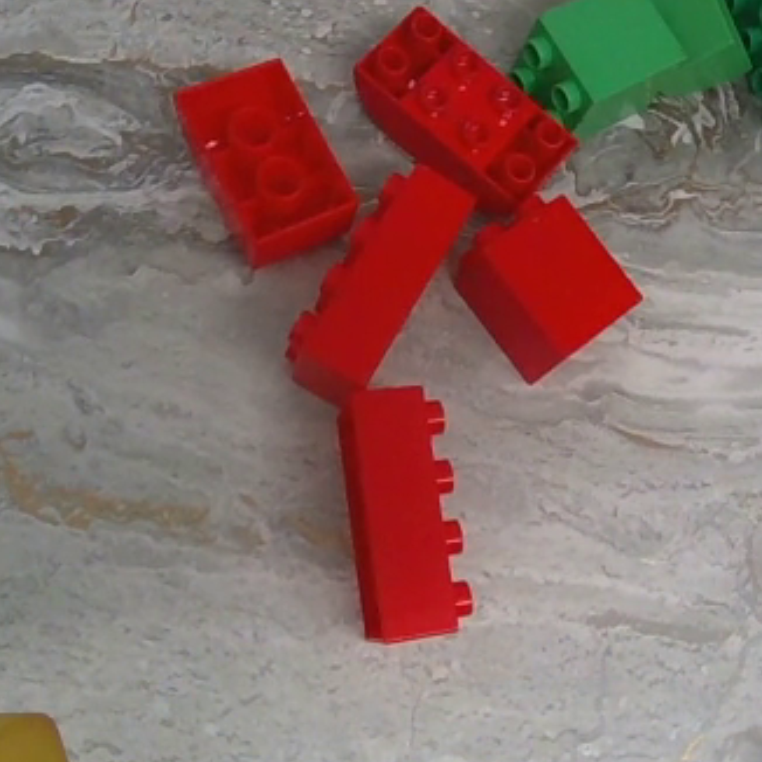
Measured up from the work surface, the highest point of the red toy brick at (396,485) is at 3 cm.
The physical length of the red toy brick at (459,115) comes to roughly 6 cm.
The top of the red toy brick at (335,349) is 3 cm above the work surface.
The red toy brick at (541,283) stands 3 cm high.
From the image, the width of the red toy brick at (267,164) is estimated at 3 cm.
